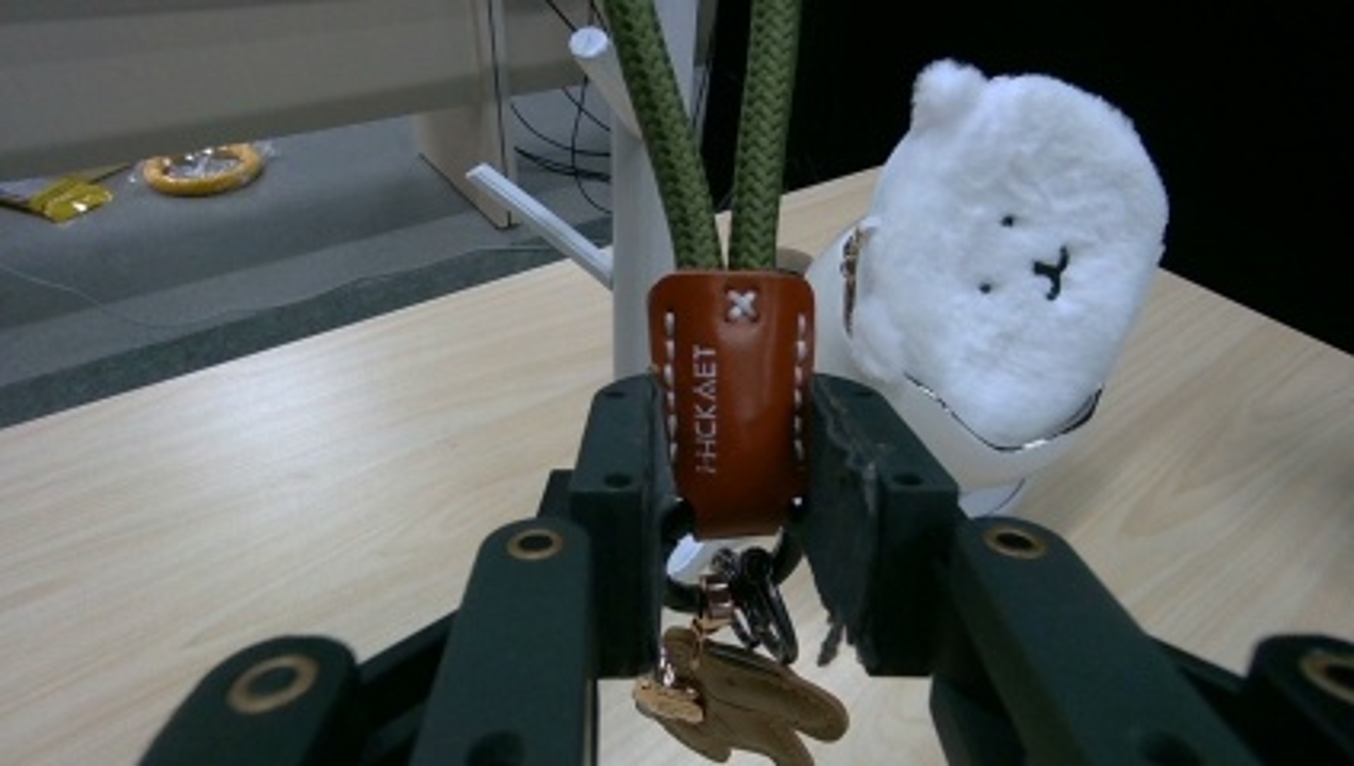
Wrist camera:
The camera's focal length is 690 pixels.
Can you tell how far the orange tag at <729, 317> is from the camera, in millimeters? 89mm
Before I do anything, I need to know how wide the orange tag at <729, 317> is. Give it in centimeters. 1.9cm
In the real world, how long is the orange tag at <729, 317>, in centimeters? 3.5cm
